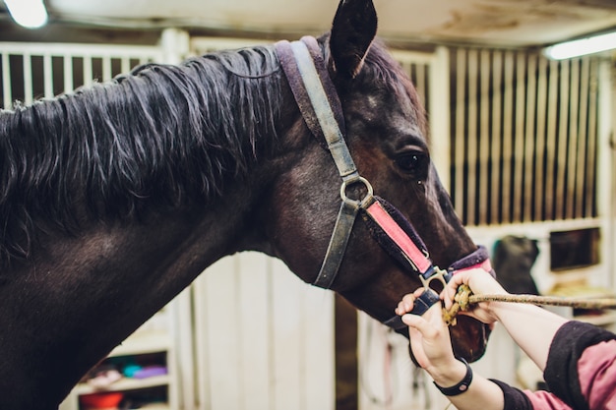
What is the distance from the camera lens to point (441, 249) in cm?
96

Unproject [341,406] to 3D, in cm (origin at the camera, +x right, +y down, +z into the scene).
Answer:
(23, 137, 281)

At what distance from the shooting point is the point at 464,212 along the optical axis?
3.05m

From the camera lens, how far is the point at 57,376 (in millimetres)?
756

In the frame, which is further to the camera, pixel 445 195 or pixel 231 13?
pixel 231 13

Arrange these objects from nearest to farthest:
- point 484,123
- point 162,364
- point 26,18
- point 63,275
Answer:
1. point 63,275
2. point 26,18
3. point 162,364
4. point 484,123

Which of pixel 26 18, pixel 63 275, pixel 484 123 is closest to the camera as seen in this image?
pixel 63 275

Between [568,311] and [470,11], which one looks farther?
[568,311]

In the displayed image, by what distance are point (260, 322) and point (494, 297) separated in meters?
1.98

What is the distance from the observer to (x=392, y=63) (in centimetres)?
92

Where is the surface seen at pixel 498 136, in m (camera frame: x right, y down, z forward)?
(1.31, -0.47, 2.85)

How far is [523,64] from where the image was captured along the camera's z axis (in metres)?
2.92

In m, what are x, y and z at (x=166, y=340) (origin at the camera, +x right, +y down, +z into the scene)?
(-0.77, 0.74, 2.26)

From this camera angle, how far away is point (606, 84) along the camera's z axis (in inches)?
117

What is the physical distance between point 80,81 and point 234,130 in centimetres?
248

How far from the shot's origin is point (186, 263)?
82cm

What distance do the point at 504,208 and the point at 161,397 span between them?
8.16 feet

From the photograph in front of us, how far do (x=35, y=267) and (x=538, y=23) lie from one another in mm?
2728

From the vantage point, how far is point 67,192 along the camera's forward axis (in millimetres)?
706

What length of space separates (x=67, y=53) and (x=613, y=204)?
145 inches

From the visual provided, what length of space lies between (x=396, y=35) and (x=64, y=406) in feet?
9.14

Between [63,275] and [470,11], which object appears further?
[470,11]

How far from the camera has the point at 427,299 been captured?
2.87 ft
